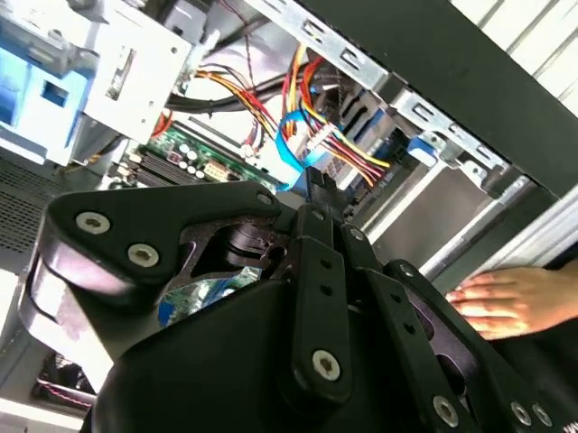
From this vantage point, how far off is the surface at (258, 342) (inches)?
2.8 inches
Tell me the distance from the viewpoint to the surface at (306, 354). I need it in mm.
65 millimeters
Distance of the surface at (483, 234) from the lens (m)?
0.224 meters
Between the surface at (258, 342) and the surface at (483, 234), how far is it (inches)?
7.9 inches
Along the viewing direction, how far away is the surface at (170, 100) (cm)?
26.2 centimeters
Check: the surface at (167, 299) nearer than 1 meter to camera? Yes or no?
Yes
